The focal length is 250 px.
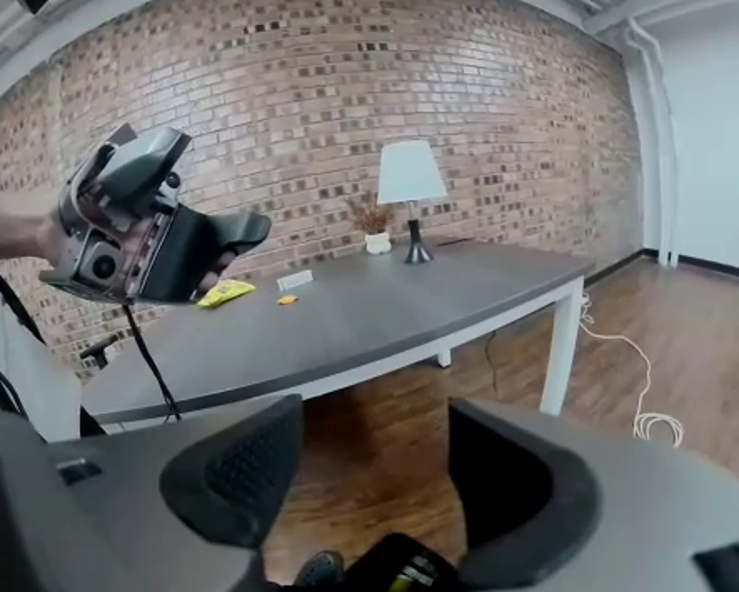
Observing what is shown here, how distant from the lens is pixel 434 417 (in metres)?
1.102

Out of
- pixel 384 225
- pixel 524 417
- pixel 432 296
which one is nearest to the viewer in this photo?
pixel 524 417

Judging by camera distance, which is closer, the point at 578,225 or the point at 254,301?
the point at 254,301

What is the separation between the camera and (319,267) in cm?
97.6

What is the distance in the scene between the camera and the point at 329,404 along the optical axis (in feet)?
4.305

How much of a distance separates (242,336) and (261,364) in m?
0.149

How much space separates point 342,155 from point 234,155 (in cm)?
50.6

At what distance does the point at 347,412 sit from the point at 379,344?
101.5cm

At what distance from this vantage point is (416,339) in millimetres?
389

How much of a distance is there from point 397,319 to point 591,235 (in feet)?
7.421

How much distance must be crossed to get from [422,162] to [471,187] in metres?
0.804

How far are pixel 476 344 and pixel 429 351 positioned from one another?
129.9 centimetres

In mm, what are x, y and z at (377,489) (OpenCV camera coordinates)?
(32, 726, 823)

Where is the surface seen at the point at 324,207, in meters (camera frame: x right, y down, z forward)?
(-0.214, -0.418, 1.134)

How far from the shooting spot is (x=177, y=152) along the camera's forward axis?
3.88 inches

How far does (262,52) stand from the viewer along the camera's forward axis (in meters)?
0.819

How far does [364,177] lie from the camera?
3.722 ft

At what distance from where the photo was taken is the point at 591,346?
120.6 centimetres

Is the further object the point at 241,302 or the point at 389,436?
the point at 389,436

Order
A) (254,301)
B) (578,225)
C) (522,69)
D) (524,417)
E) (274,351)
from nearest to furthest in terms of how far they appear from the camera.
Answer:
(524,417) → (274,351) → (254,301) → (522,69) → (578,225)

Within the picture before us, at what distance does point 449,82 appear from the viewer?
1068 millimetres

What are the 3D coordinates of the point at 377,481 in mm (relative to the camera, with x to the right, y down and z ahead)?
(33, 715, 858)

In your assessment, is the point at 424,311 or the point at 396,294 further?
the point at 396,294
